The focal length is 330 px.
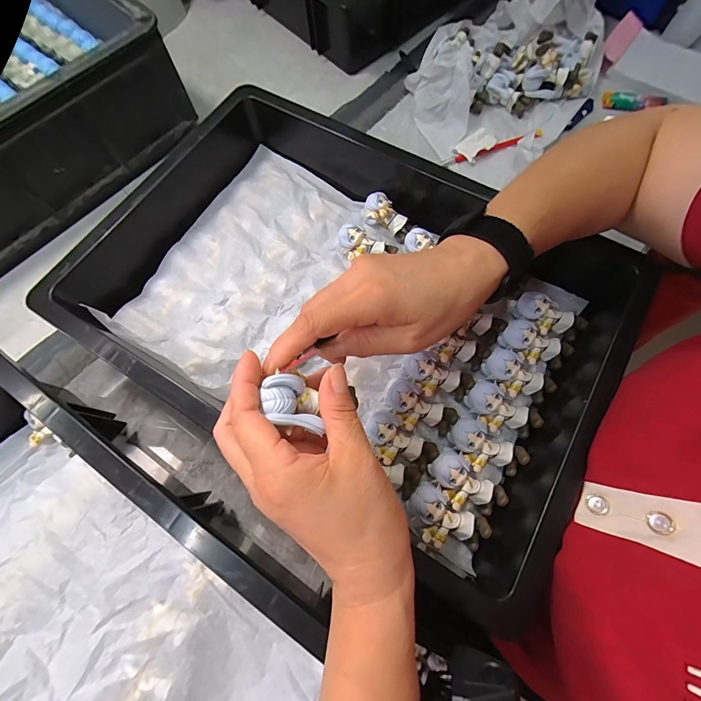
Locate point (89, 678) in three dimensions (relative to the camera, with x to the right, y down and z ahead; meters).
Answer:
(-0.185, 0.232, 0.234)

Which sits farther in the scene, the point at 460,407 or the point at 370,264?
the point at 460,407

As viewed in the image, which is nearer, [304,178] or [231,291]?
[231,291]

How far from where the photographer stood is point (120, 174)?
41.9 centimetres

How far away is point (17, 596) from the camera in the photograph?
0.252 metres

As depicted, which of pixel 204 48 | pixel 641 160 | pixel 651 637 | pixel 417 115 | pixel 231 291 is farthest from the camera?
pixel 204 48

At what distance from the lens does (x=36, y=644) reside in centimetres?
24.4

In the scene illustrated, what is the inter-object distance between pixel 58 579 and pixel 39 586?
0.048 ft

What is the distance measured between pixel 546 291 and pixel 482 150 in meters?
0.204

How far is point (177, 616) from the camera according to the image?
250 mm

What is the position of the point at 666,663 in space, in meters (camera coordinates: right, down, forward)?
(0.142, 0.140, 0.148)

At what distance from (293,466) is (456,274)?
143 millimetres

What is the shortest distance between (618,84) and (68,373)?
2.348 ft

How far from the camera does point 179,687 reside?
0.785 ft

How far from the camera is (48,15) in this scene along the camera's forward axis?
1.465ft

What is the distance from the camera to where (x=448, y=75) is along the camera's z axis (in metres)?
0.402

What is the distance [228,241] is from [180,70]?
1.119ft

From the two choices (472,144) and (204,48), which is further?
(204,48)

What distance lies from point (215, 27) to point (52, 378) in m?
0.553

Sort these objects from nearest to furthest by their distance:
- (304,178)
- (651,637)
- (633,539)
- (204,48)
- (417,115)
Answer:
(651,637) < (633,539) < (304,178) < (417,115) < (204,48)

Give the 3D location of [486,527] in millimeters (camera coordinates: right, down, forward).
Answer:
(105, 137, 256)

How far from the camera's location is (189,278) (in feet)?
1.141

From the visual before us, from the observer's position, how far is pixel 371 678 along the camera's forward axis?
14.2 cm
